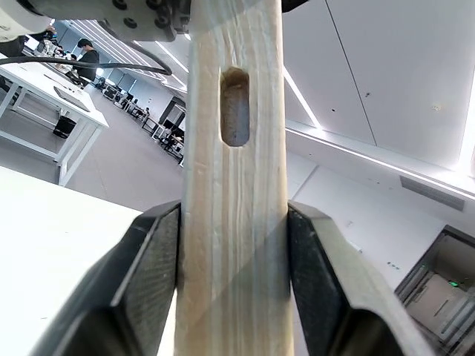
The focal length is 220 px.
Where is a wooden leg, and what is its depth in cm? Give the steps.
Position in the image: (233, 302)
Opposite edges: (185, 178), (285, 178)
Span in pixels = 285 − 185 = 100 px
True span ≈ 3.9 cm
Distance from the camera = focal length × true span / span in pixels = 220 × 3.9 / 100 = 8.6 cm
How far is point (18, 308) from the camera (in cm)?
30.0
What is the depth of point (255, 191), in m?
0.087
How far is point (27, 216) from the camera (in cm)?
45.6
